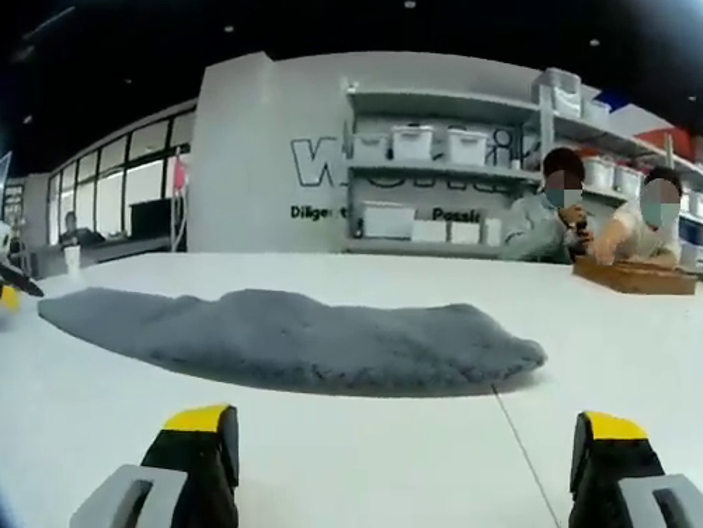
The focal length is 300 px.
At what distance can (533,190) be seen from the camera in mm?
2304

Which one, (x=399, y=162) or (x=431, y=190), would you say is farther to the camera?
(x=431, y=190)

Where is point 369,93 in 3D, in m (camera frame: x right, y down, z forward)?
(0.090, -1.237, 1.905)

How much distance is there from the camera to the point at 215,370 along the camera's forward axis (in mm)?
220

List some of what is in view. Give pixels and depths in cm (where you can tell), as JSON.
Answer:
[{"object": "wooden tray", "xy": [637, 275], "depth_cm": 44.0}, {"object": "table", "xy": [661, 350]}]

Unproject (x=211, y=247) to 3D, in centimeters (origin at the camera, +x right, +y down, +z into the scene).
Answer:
(-146.0, -17.9, 284.1)

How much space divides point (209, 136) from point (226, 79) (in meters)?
0.652

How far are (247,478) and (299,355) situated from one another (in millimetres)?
118

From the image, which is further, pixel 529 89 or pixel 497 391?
pixel 529 89

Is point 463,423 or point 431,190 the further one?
point 431,190

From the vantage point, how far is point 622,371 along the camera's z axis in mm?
173

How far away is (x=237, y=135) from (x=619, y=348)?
10.313 ft

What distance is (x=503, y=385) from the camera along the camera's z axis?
19.5 centimetres

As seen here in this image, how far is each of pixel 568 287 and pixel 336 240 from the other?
2311 mm

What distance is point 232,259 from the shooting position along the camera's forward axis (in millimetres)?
923

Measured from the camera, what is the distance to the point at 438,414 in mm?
167

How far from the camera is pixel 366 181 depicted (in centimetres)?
259.6

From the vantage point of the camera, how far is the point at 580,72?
76.36 inches
